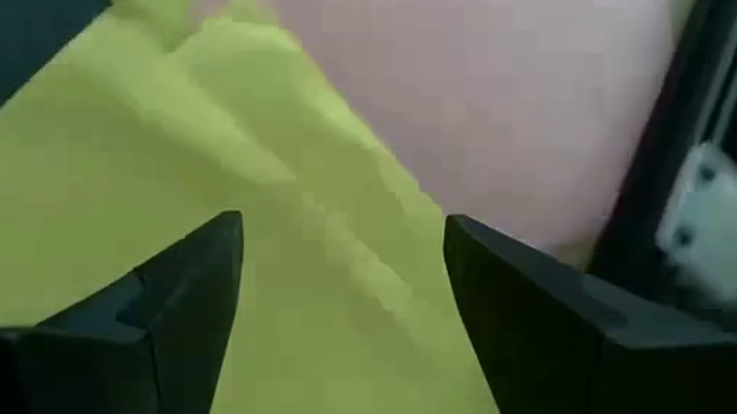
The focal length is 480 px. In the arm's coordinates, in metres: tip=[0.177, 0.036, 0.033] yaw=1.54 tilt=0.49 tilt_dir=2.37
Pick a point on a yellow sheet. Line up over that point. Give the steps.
Yellow sheet: pixel (167, 129)
Spot straight below the gripper: (288, 211)
Error right in the image ~ -0.038 m
Error up in the image ~ 0.025 m
Image right, in the arm's axes = (cos(yaw), sin(yaw)) = (cos(1.54), sin(1.54)) = (0.031, 1.000)
Image up, in the arm's axes = (-sin(yaw), cos(yaw)) = (-1.000, 0.031)
Move = error right * image right + error up * image up = -0.038 * (0.031, 1.000) + 0.025 * (-1.000, 0.031) = (-0.026, -0.037) m
Goal = tip + move = (0.177, 0.036) + (-0.026, -0.037) = (0.151, -0.001) m
Distance to move = sqrt((-0.026)**2 + (-0.037)**2) = 0.045 m
Lined up already (within 0.02 m)? 0.045 >= 0.02, so no
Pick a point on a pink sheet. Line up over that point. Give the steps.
Pink sheet: pixel (469, 0)
Spot straight below the gripper: (288, 211)
Error right in the image ~ 0.069 m
Error up in the image ~ 0.075 m
Image right, in the arm's axes = (cos(yaw), sin(yaw)) = (cos(1.54), sin(1.54)) = (0.031, 1.000)
Image up, in the arm's axes = (-sin(yaw), cos(yaw)) = (-1.000, 0.031)
Move = error right * image right + error up * image up = 0.069 * (0.031, 1.000) + 0.075 * (-1.000, 0.031) = (-0.073, 0.071) m
Goal = tip + move = (0.177, 0.036) + (-0.073, 0.071) = (0.104, 0.107) m
Distance to move = sqrt((-0.073)**2 + 0.071**2) = 0.102 m
Lined up already (within 0.02 m)? 0.102 >= 0.02, so no
